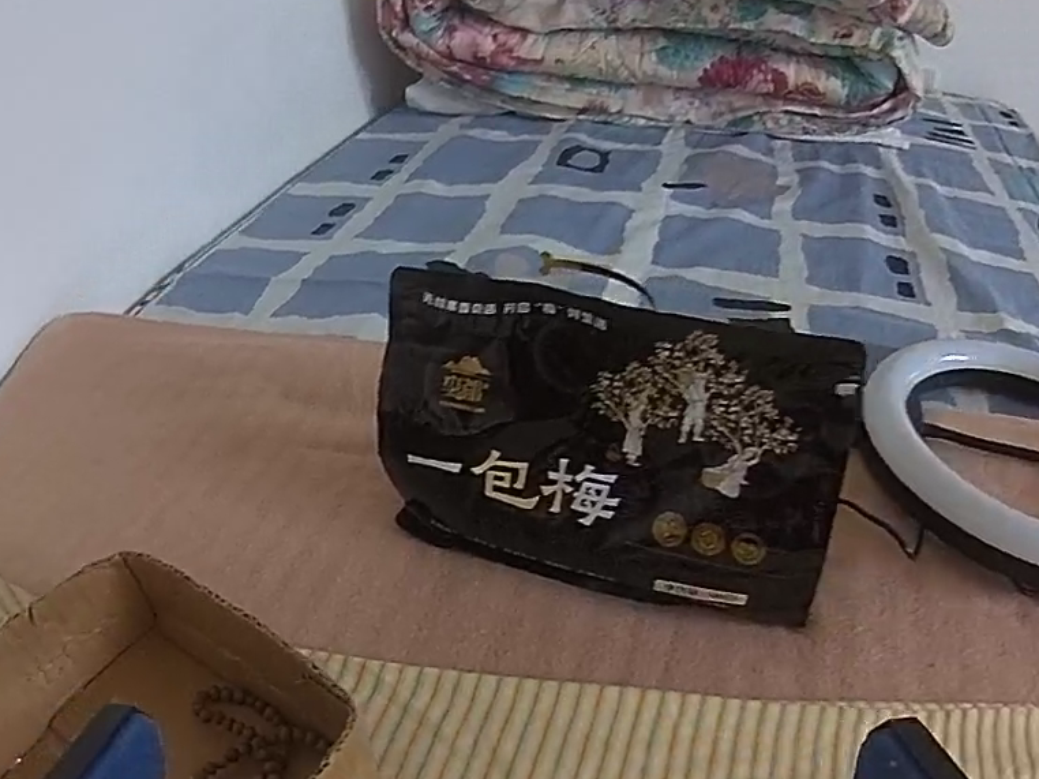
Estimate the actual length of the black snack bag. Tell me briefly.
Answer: 234 mm or so.
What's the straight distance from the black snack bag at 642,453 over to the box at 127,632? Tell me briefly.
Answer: I get 280 mm.
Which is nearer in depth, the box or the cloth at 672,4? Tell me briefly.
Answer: The box is nearer the lens.
